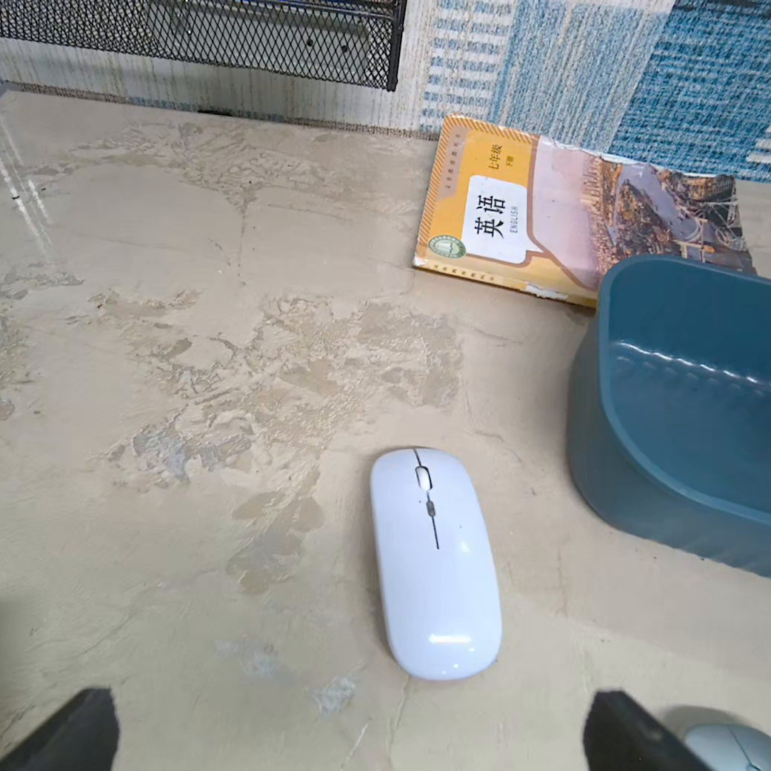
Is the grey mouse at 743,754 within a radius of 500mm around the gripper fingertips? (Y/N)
Y.
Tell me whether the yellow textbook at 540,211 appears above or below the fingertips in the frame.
Above.
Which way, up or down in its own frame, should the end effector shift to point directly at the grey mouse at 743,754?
Down.
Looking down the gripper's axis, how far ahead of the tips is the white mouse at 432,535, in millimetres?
128mm.
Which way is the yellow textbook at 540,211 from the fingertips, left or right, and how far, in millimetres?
149mm to the right.
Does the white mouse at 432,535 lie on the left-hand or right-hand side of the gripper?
Right.
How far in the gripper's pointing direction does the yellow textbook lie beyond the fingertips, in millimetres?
370mm.
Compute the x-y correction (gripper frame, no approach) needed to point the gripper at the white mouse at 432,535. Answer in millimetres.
36mm to the right, 60mm down.
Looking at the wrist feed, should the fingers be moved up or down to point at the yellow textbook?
Up.
